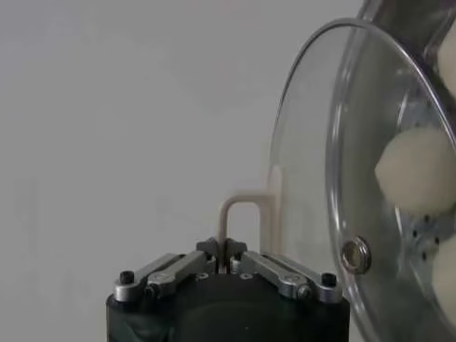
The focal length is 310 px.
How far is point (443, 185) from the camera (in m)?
0.23
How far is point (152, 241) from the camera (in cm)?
55.8
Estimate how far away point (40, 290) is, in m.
0.57
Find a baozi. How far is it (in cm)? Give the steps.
Position in the image: (420, 170)
Edge pixels: (403, 131), (433, 214)
Size in pixels = √((433 − 403)² + (214 − 131)²) = 88 px
Actual size ≈ 7.2 cm
Depth = focal length × actual size / size in pixels = 310 × 7.2 / 88 = 25.4 cm
